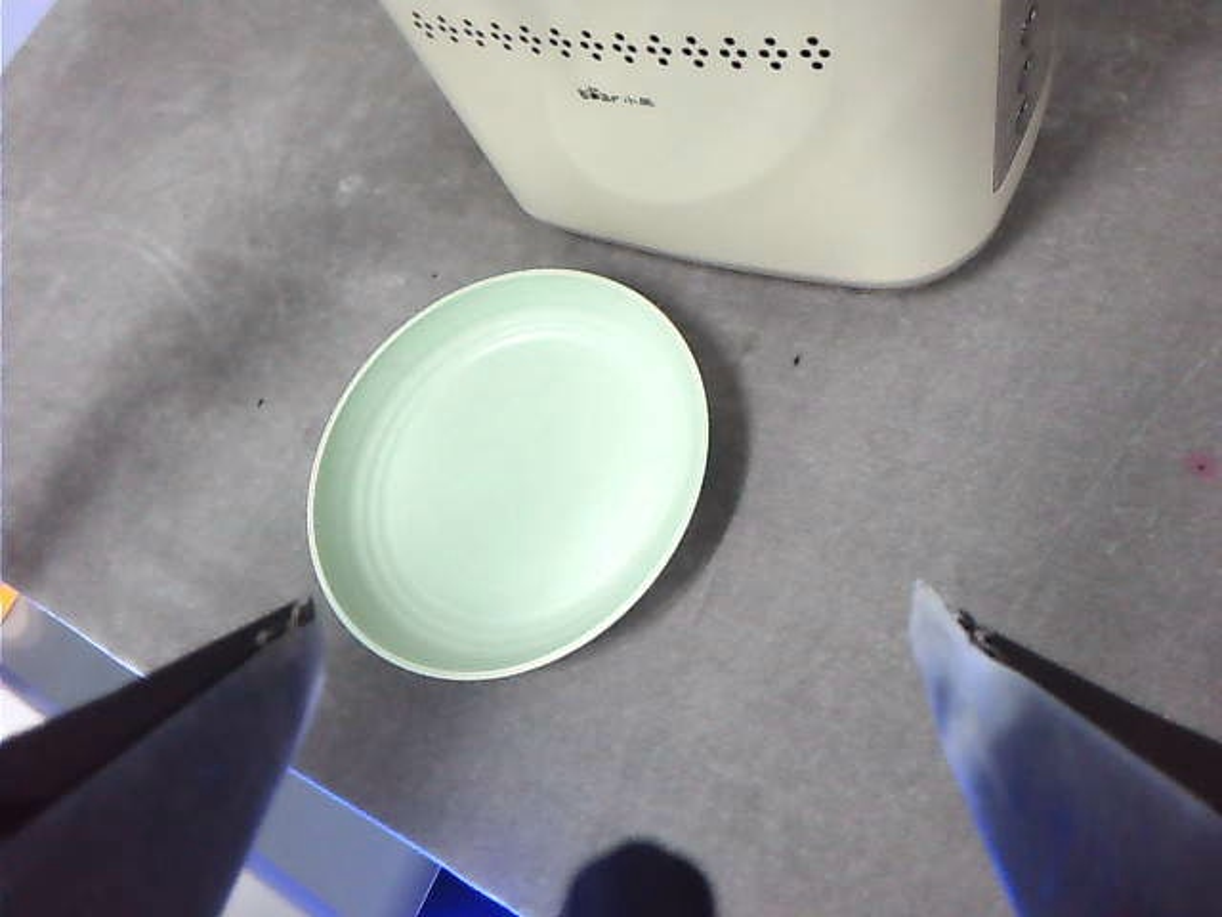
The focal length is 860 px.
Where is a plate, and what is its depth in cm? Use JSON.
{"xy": [508, 470], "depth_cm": 41.1}
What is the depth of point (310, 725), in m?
0.401
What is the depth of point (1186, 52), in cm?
38.4
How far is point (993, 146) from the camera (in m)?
0.314
